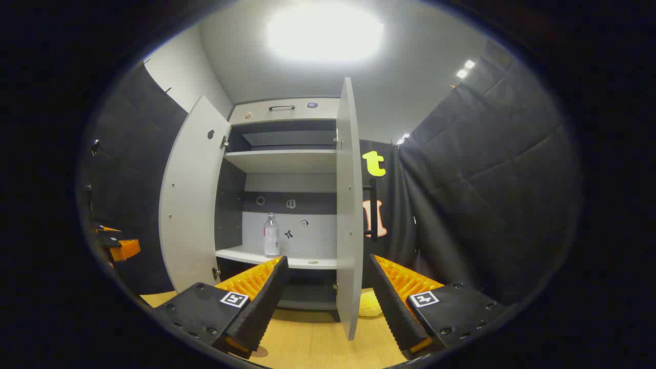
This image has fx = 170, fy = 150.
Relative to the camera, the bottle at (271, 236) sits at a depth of 56.2 centimetres.
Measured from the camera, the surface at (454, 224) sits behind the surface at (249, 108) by 12.3 centimetres.
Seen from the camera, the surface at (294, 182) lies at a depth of 79.2 centimetres.
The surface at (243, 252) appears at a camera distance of 56.9 centimetres.
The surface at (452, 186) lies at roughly 74.9 centimetres from the camera.
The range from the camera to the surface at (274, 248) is 55.6 centimetres.
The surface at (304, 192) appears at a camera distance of 78.5 centimetres.
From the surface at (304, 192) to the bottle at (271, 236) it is 29.8 centimetres.
